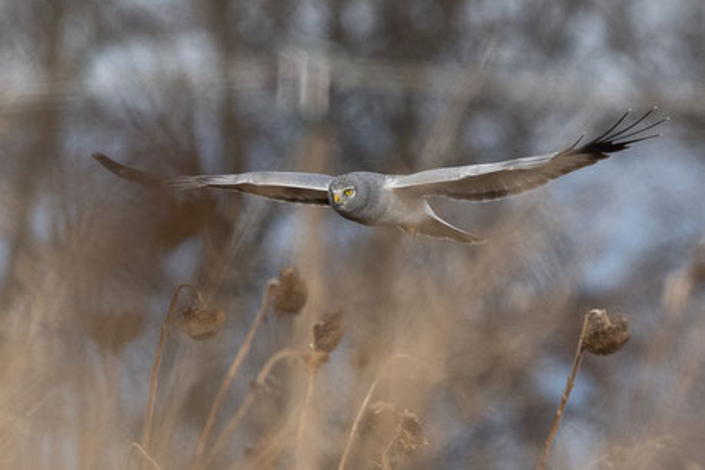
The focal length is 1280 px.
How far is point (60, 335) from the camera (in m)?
2.73
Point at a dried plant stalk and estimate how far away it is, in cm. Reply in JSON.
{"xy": [158, 363], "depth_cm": 223.6}
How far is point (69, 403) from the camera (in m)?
2.53
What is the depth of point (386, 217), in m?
2.94
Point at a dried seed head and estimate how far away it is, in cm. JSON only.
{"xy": [605, 332], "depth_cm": 219.7}
